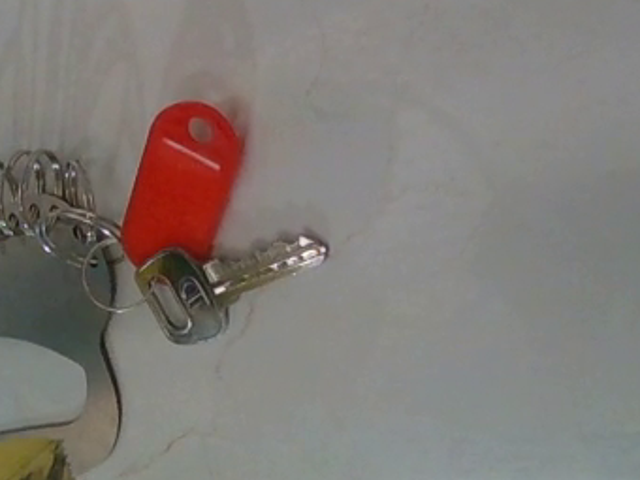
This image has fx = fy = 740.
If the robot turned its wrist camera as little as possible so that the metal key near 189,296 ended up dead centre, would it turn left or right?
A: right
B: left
B
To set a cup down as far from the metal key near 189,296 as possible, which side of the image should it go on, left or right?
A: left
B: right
B
